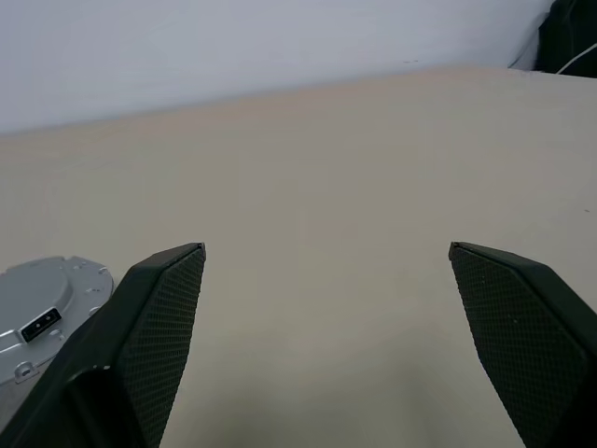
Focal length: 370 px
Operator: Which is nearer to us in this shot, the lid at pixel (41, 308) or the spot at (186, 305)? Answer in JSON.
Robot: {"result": "spot at (186, 305)"}
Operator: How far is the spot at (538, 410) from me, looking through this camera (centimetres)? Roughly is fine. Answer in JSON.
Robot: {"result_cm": 7}
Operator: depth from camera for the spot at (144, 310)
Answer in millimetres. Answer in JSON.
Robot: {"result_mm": 63}
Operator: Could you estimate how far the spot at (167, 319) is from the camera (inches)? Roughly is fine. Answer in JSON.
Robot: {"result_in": 3}
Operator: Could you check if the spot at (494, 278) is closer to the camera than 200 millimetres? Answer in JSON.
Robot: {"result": true}
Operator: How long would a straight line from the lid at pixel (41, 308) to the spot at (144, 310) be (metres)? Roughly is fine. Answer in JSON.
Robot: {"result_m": 0.16}
